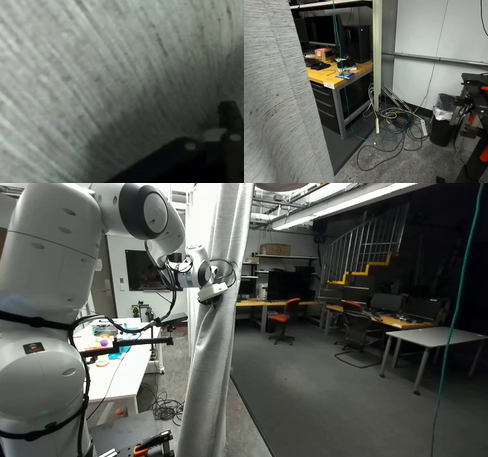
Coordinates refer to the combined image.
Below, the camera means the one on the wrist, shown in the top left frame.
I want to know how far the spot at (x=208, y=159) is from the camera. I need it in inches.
4.7 in or so.
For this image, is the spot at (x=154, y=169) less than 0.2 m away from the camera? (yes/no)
yes
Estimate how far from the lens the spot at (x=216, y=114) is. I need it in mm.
I'd say 162 mm.
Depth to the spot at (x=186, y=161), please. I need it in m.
0.111 m or so.
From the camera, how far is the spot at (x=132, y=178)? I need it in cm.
Around 10.4 cm.
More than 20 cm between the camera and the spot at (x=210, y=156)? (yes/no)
no
